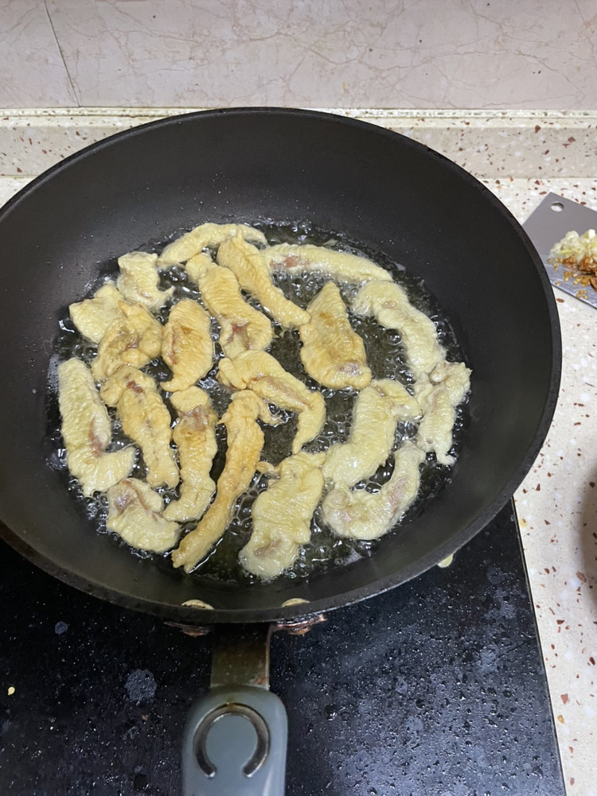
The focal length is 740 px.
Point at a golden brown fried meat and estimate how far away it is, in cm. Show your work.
Position in the image: (228, 478)
Endpoints: (188, 572), (256, 396)
Size in pixels = √((256 - 188)² + (572 - 396)²) = 189 px
True size ≈ 8.5 cm
Distance from the camera = focal length × true size / size in pixels = 740 × 8.5 / 189 = 33.3 cm
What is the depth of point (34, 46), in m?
0.382
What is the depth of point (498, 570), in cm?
33.0
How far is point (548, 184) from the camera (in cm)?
44.6
